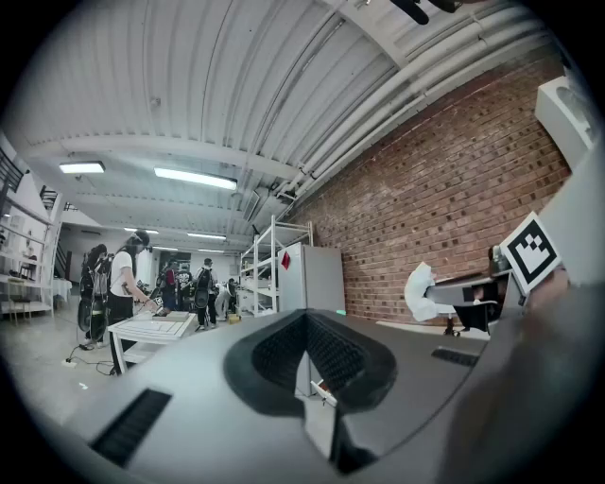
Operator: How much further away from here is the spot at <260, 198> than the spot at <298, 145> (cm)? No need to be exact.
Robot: 70
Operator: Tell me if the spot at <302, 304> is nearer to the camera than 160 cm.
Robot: yes
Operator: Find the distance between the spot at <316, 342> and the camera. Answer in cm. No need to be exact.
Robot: 9
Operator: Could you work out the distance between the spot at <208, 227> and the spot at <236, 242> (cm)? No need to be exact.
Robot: 99
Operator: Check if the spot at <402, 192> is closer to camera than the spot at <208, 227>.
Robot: yes
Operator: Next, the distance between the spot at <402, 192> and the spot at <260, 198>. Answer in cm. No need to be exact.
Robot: 216
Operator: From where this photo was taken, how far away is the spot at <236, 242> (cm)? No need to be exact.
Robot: 430
